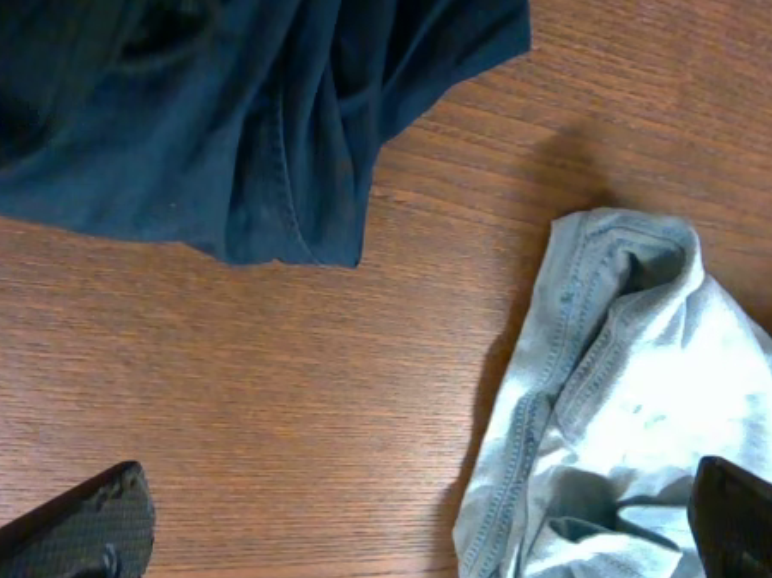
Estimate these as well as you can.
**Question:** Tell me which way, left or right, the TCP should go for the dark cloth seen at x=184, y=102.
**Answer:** left

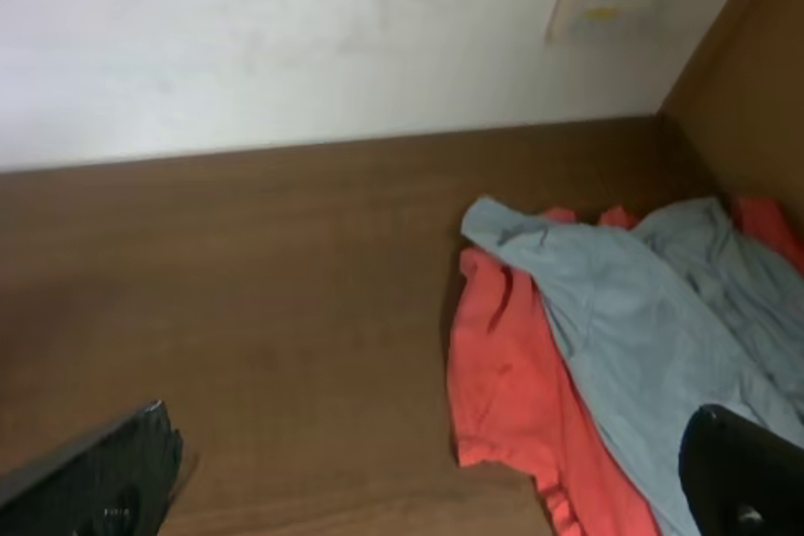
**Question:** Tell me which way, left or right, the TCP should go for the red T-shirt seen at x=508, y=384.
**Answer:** right

